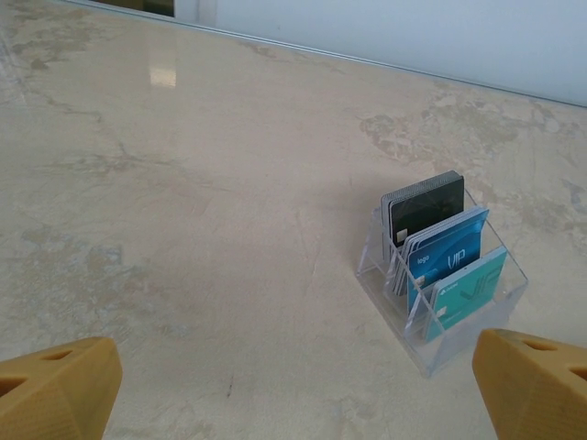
Q: If I crop the image to keep only what lies right of the gripper, will the blue card located at (453,247) still be in the crop?
[A] yes
[B] no
A: A
Q: Which half, top or bottom, does the blue card located at (453,247) occupy after the frame is given a three-quarter turn clockwise?
[A] bottom
[B] top
A: B
